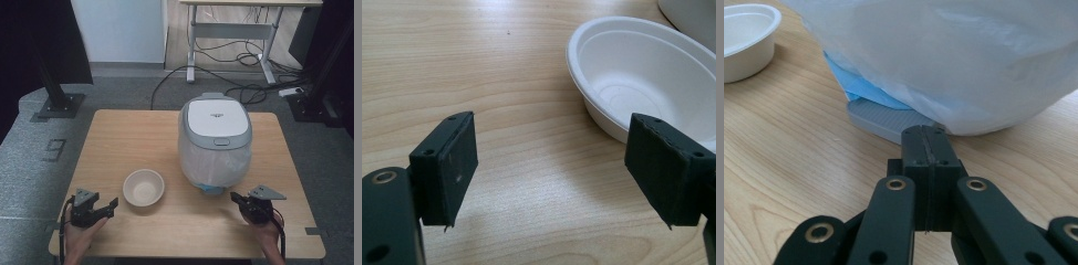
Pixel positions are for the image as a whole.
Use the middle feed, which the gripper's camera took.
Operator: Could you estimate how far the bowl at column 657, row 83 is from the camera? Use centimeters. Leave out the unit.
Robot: 21.6
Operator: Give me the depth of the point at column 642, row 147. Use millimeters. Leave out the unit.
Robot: 96
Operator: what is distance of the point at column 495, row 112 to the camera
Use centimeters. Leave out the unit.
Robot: 18.0
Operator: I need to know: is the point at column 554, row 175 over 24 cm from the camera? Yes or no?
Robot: No.
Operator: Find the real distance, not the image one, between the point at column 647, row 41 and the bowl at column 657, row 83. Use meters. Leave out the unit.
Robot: 0.038
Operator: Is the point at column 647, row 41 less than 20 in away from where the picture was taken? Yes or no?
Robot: Yes.
